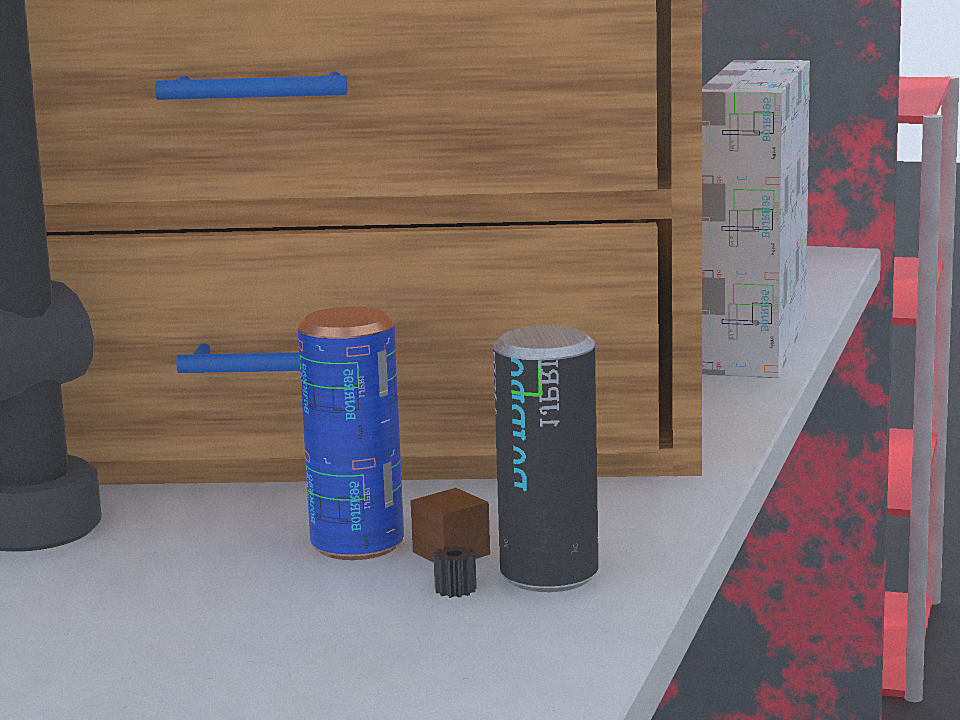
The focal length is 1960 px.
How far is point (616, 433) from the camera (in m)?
1.188
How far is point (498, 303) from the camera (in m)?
1.168
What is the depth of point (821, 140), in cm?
176.2
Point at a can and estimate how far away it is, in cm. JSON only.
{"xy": [546, 457], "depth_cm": 101.2}
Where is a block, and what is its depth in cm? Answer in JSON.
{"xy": [450, 523], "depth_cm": 107.0}
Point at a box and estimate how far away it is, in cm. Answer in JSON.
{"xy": [754, 215], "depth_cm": 136.9}
